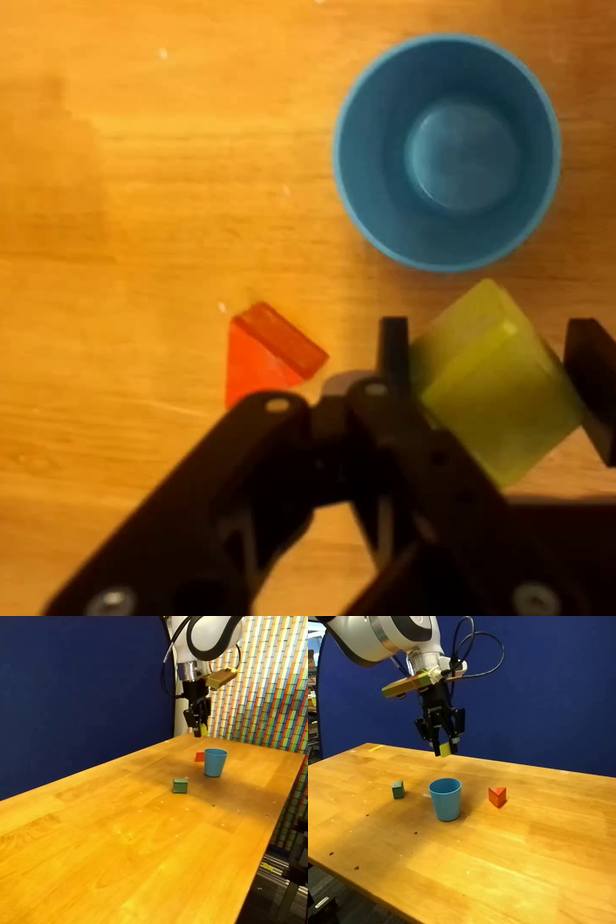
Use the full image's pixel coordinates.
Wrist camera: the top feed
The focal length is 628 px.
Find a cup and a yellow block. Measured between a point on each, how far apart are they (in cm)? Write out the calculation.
Cup: pixel (374, 184), depth ≈ 27.1 cm
Yellow block: pixel (500, 397), depth ≈ 14.7 cm
Offset across the image ≈ 8.1 cm
Depth offset = 27.1 − 14.7 = 12.4 cm
Total distance = √(offset across the image² + depth offset²) = √(8.1² + 12.4²) = 14.8 cm
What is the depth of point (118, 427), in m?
0.389
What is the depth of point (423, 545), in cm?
8.5
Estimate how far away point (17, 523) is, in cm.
42.6
